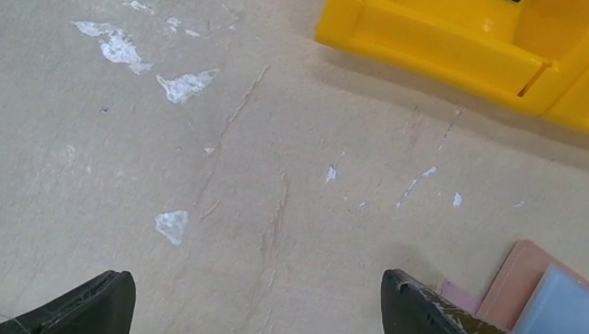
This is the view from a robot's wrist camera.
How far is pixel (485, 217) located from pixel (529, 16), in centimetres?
10.9 centimeters
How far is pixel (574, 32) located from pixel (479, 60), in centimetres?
4.1 centimeters
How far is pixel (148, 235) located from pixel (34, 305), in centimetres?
6.3 centimeters
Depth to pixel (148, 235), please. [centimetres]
23.6 centimeters
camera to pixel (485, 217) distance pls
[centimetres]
26.5 centimeters
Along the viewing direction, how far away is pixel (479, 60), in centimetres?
22.9 centimeters
